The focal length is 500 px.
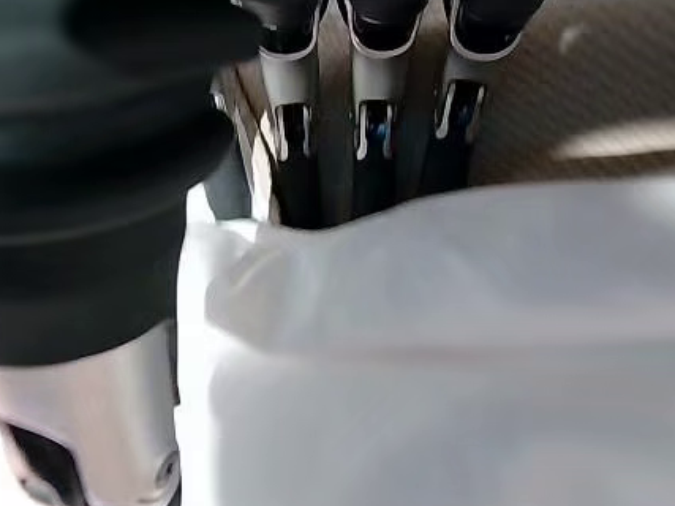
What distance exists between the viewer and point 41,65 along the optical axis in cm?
10.2

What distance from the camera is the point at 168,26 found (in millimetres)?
112

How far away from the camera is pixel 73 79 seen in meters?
0.107

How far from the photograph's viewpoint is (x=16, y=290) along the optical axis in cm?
14.4

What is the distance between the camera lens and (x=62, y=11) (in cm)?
9.8

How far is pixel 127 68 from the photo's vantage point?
0.111 metres

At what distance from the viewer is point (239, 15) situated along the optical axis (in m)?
0.125

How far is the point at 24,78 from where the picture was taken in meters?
0.103

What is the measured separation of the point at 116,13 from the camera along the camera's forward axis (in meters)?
0.104
